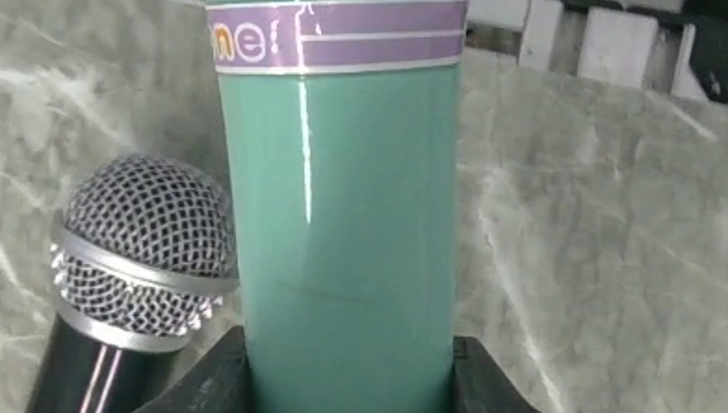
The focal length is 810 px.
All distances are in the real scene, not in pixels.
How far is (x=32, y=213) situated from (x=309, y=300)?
0.571 ft

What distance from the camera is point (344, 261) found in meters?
0.106

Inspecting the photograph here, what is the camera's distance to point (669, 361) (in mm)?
233

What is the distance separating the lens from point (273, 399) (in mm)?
115

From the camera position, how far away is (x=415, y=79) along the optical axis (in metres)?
0.103

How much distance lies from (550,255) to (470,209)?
2.7 centimetres

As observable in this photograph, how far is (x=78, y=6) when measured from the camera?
0.824 feet

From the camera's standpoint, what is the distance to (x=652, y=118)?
0.233 meters

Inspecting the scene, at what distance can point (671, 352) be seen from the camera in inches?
9.18

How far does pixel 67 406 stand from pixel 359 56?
15.4 cm

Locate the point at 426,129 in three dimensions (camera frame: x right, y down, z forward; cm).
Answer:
(0.8, -1.0, 10.6)

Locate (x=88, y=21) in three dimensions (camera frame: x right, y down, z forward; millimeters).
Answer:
(-84, -56, 251)

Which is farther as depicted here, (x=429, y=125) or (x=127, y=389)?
(x=127, y=389)

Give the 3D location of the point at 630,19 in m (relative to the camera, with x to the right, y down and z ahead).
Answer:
(0.082, -0.057, 0.247)

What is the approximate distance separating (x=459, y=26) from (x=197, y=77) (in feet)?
0.503

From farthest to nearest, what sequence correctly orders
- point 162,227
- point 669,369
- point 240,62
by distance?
1. point 669,369
2. point 162,227
3. point 240,62

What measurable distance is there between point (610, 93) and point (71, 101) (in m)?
0.162

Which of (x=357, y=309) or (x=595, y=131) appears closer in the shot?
(x=357, y=309)

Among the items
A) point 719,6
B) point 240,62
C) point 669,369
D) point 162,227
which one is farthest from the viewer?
point 719,6

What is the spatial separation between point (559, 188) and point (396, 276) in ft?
0.458

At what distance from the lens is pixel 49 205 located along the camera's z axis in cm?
25.3

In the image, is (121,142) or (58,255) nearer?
(58,255)

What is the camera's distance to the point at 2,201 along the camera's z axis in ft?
0.834
